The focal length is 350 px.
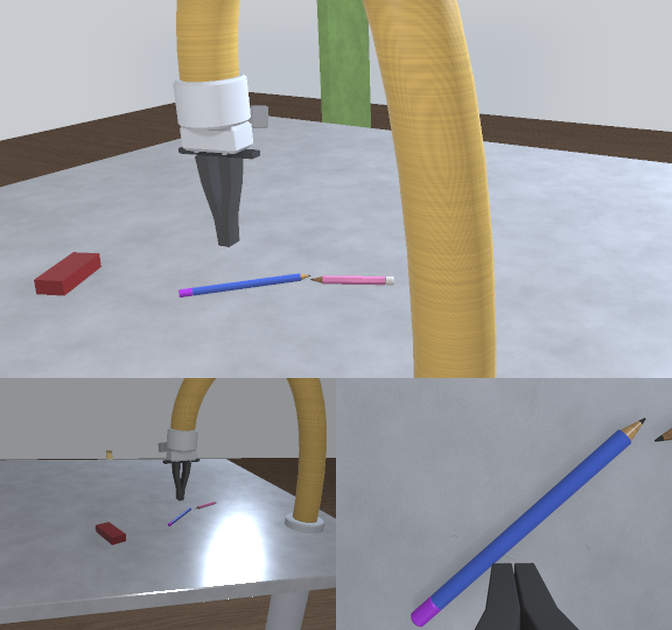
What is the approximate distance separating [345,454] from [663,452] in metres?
0.142

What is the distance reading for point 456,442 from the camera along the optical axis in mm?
156

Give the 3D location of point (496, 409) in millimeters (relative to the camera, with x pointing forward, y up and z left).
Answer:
(154, 41, 3)

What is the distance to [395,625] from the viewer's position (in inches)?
6.72

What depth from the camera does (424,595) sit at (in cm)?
16.9

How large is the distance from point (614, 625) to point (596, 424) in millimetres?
99

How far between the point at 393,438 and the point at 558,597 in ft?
0.353

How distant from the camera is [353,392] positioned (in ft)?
0.487

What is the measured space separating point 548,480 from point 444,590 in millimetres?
69

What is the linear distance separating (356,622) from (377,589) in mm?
20

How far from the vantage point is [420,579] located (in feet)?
0.548

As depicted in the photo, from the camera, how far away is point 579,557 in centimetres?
17.0

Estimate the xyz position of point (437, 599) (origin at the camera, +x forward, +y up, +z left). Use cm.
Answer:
(16.1, -4.4, 3.1)

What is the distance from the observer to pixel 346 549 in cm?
16.2

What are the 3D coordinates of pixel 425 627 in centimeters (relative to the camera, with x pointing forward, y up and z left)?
(17.2, -6.0, 3.8)

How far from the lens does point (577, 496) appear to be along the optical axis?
0.539ft

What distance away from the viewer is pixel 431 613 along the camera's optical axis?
16.2 centimetres
